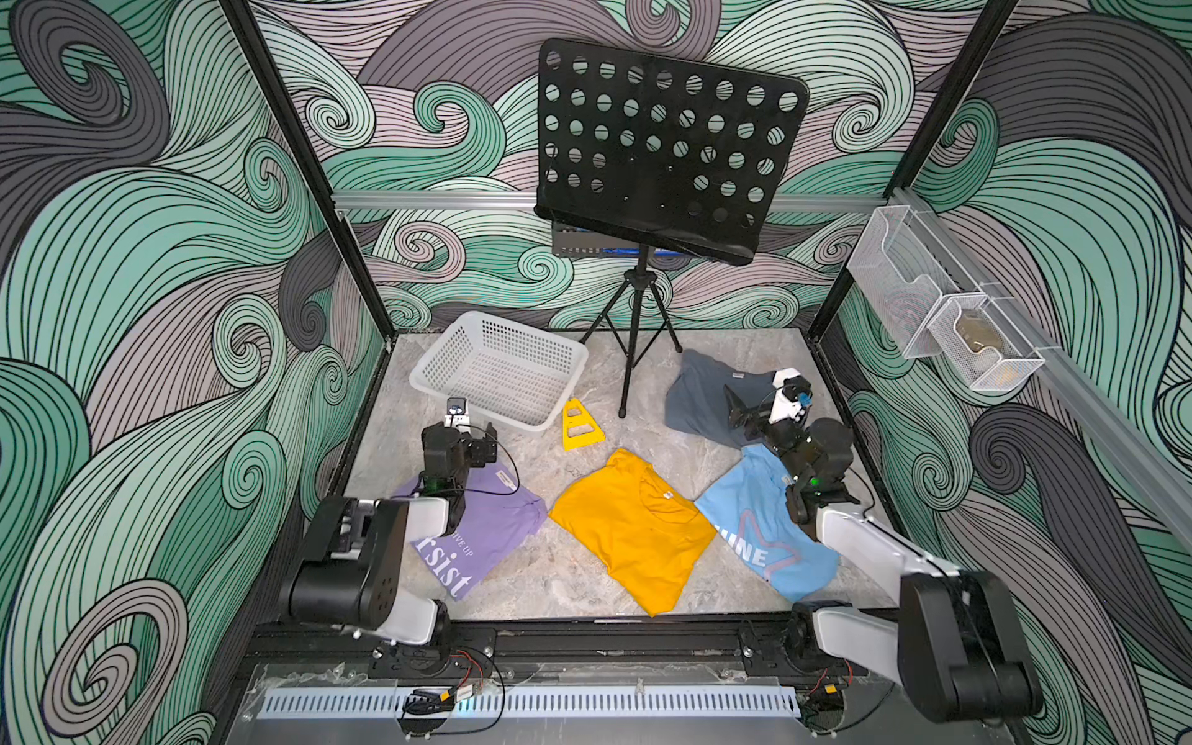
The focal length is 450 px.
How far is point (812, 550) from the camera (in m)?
0.84
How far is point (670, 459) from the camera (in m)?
0.99
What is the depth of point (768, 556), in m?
0.84
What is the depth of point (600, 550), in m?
0.84
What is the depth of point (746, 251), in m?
0.77
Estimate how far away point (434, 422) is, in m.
1.05
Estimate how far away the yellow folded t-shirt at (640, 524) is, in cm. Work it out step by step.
Opposite edges: (601, 563), (679, 485)
Real size ≈ 23.0 cm
Size in the image = √((679 - 601)² + (563 - 485)²) = 110 px
Depth = focal length · real size / size in the image = 450 · 23.0 / 110 = 94.1 cm
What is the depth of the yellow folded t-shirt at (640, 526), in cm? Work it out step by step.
Opposite edges: (588, 475), (691, 578)
Real size ≈ 27.5 cm
Size in the image = √((691 - 588)² + (578 - 475)²) = 146 px
Depth = focal length · real size / size in the image = 450 · 27.5 / 146 = 84.8 cm
